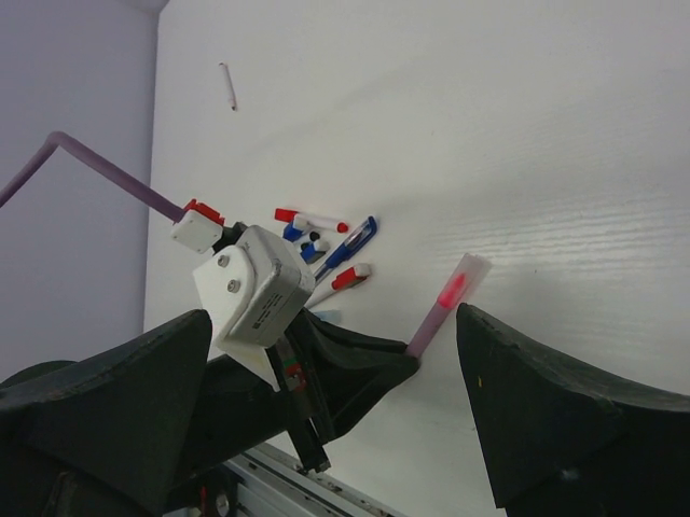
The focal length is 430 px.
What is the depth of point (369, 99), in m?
0.366
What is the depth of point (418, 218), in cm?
31.8
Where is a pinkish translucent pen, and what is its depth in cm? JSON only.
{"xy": [472, 268], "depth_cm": 28.2}
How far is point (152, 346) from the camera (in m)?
0.105
